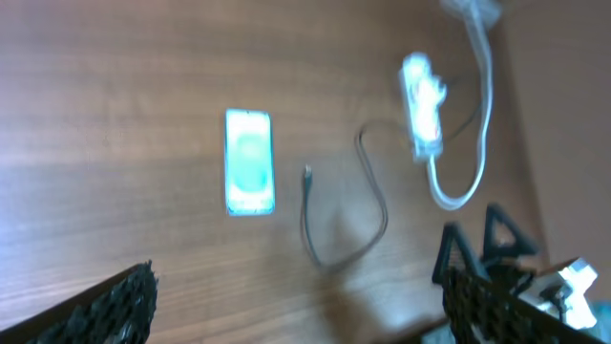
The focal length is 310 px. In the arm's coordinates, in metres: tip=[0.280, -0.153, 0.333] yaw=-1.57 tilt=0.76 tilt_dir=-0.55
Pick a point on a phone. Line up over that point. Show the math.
Phone: pixel (249, 148)
Spot straight below the gripper: (184, 239)
Error right in the picture ≈ 0.082 m
Error up in the picture ≈ 0.132 m
Picture right, in the arm's axes = (cos(yaw), sin(yaw)) = (cos(-1.57), sin(-1.57)) = (0.001, -1.000)
Picture up, in the arm's axes = (-sin(yaw), cos(yaw)) = (1.000, 0.001)
Move = error right · picture right + error up · picture up = 0.082 · (0.001, -1.000) + 0.132 · (1.000, 0.001) = (0.132, -0.082) m
New position = tip + move = (0.280, -0.153) + (0.132, -0.082) = (0.412, -0.235) m
Length of the move = √(0.132² + (-0.082)²) = 0.155 m
Lined up already (within 0.02 m)? 0.155 ≥ 0.02, so no
